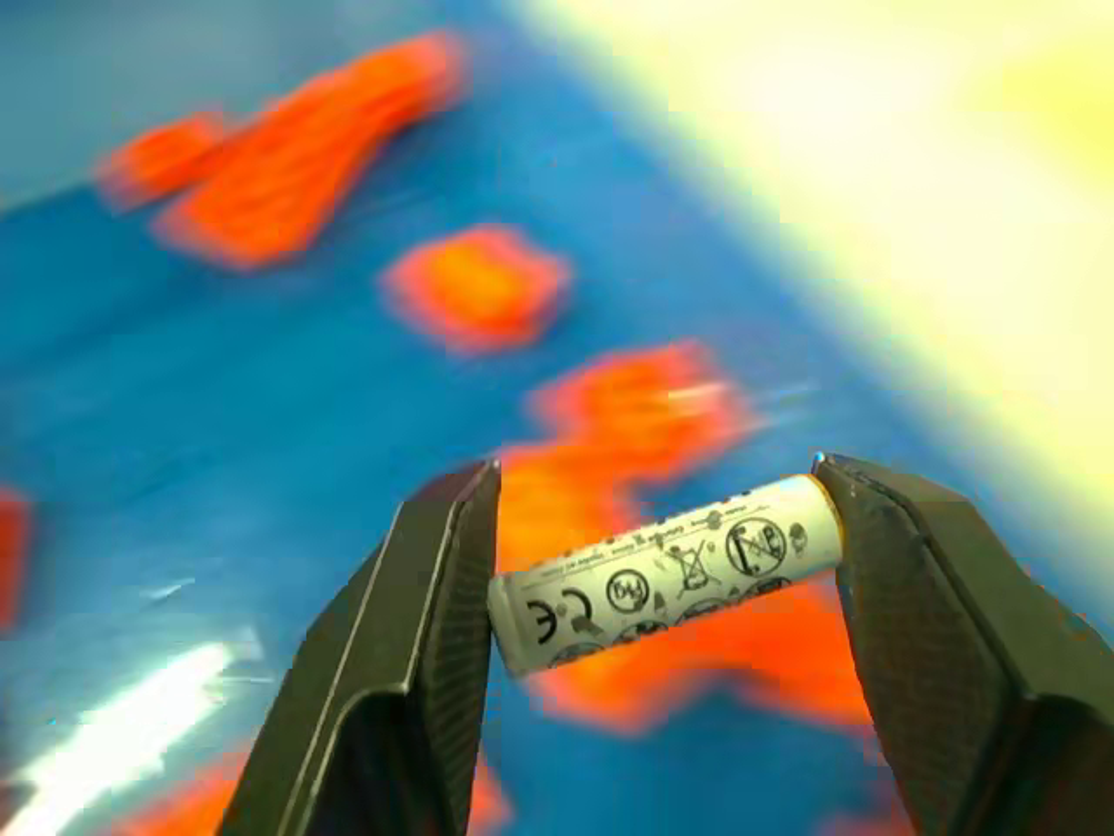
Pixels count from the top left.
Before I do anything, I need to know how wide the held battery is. 0.013 m
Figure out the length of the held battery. 0.047 m
